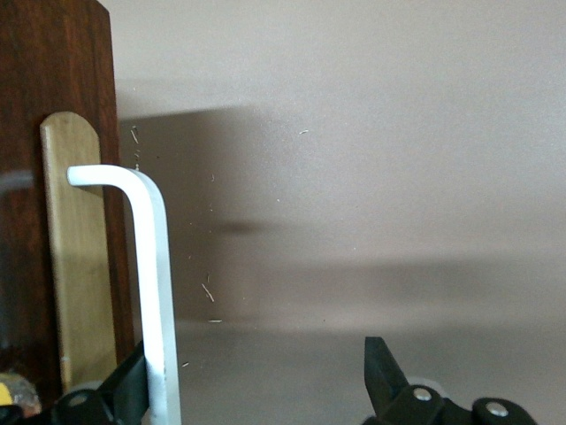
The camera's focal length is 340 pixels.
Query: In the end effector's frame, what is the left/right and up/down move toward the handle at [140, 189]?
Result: 1.7 in left, 3.0 in up
